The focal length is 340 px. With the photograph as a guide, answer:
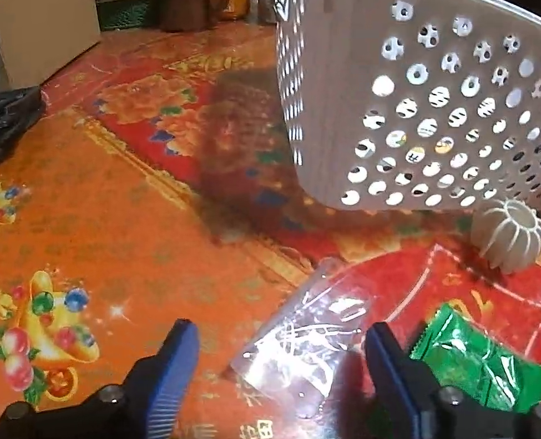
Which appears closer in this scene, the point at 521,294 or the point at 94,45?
the point at 521,294

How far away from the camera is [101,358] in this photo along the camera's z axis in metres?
0.123

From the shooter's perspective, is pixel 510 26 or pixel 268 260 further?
pixel 268 260

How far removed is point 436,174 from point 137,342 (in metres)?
0.155

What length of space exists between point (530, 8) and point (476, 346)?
1229 millimetres

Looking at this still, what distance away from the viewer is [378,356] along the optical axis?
3.93 inches

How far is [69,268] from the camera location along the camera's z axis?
0.500 feet

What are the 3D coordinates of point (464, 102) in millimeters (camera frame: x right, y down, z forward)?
(76, -48, 114)

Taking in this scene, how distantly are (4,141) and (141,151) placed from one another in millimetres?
136

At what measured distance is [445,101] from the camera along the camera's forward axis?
0.115m

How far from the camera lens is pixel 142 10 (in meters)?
0.458

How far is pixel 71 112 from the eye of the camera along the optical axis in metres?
0.267

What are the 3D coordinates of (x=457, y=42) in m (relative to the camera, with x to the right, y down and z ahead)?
(0.065, -0.064, 0.095)

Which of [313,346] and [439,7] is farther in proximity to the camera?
[313,346]

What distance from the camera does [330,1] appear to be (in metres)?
0.092

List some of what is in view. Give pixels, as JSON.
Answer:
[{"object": "clear bag", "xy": [307, 348]}]

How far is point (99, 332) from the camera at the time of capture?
0.429 ft

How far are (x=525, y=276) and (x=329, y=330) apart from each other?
12.8cm
